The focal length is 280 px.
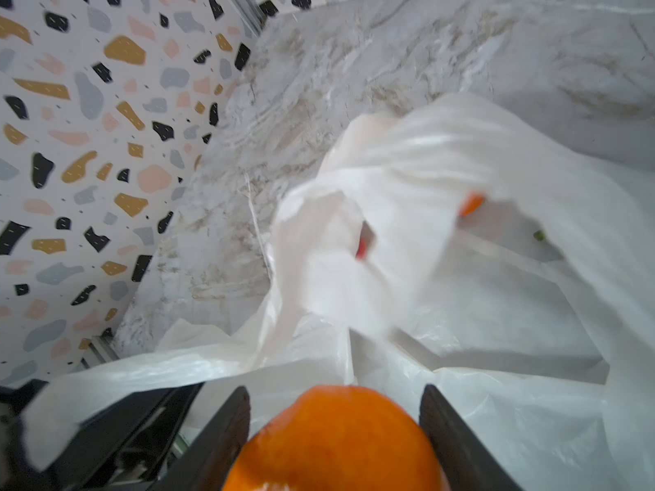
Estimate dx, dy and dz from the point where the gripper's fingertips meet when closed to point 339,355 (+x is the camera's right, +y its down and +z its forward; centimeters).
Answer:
(1.1, 6.2, 20.3)

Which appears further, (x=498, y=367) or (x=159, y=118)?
(x=159, y=118)

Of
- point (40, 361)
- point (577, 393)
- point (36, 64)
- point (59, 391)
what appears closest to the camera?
point (59, 391)

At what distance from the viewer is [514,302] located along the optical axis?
0.242 m

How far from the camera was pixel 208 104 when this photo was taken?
619 millimetres

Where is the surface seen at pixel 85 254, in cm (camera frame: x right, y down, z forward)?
(-44.1, 1.5, 51.6)

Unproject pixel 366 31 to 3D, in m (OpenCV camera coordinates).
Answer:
(0.065, -0.328, 0.444)

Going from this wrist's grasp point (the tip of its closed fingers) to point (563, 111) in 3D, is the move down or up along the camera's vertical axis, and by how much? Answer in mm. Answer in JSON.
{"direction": "up", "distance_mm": 176}

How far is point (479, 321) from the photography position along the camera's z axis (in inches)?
9.87

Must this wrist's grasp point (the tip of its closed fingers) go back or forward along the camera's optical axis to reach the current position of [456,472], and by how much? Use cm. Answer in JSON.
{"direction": "back", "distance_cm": 2.8}

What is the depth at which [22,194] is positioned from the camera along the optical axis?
1.435ft

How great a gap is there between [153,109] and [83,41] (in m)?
0.122

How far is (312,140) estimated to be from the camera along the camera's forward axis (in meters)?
0.428

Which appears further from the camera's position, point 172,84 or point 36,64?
point 172,84

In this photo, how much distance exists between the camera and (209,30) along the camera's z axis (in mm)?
583

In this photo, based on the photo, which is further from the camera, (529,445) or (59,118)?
(59,118)

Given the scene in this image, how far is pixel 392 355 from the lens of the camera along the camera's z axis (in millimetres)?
270

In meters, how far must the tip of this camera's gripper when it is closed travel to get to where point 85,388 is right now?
0.110

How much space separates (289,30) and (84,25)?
1.106ft

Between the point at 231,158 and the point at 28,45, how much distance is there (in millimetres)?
298

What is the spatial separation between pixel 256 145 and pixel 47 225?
36.4 cm

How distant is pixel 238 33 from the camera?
629mm

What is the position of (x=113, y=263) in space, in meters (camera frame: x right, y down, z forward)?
(-0.419, 0.032, 0.553)

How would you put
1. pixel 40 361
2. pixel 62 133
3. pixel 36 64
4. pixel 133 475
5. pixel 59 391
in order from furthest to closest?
pixel 40 361
pixel 62 133
pixel 36 64
pixel 133 475
pixel 59 391

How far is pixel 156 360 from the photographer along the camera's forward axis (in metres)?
0.122

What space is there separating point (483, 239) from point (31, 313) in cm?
69.9

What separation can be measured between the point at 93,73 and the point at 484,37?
599 millimetres
